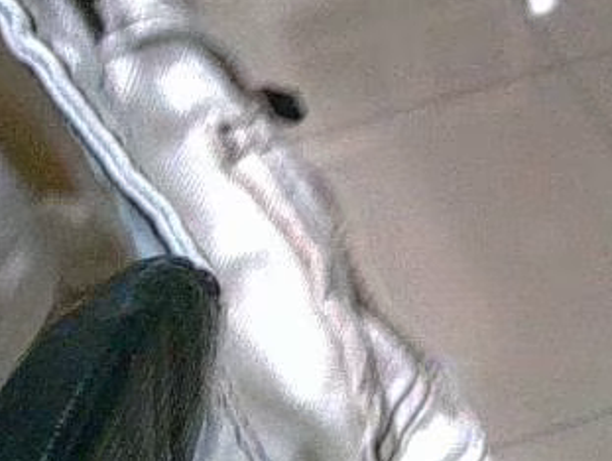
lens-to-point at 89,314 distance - 8.0 centimetres
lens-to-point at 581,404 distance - 79.8 centimetres
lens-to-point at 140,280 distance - 8.6 centimetres
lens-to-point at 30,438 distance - 6.7 centimetres
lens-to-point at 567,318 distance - 84.7 centimetres
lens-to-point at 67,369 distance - 7.2 centimetres
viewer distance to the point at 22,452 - 6.5 centimetres
